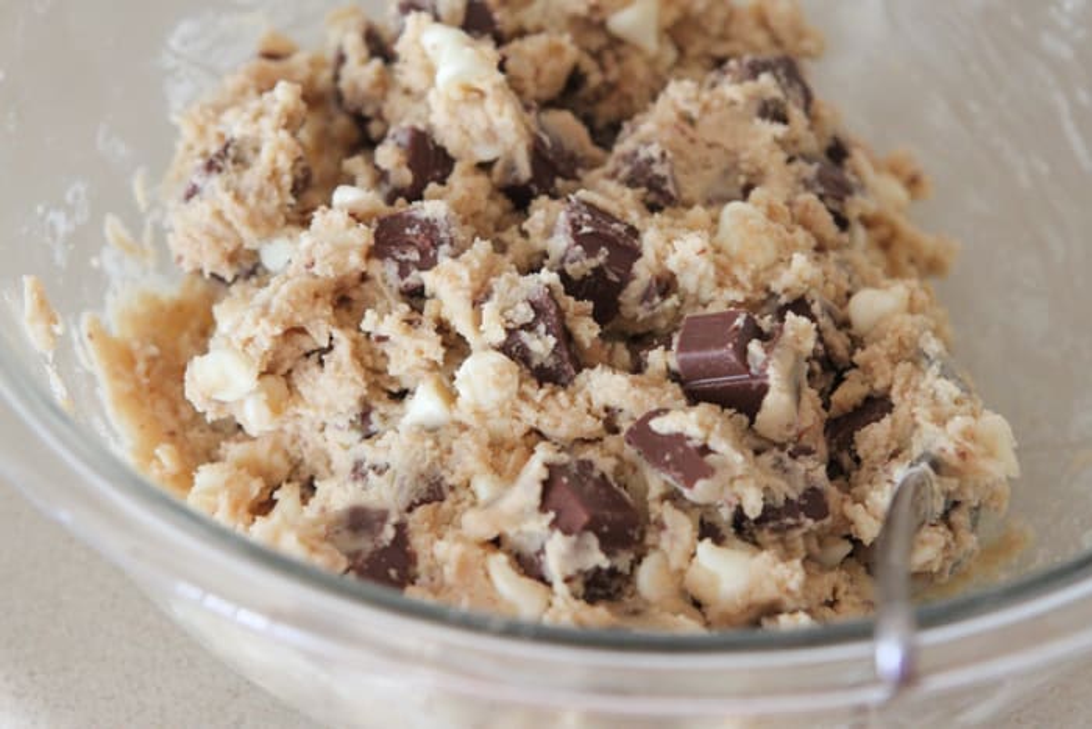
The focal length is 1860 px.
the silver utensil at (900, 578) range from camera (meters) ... 0.288
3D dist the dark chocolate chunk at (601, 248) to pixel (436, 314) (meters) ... 0.034
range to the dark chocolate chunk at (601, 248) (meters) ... 0.350
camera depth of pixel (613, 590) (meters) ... 0.320
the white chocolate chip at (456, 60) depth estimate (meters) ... 0.371
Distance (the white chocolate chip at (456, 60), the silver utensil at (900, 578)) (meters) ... 0.145
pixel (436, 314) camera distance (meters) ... 0.344
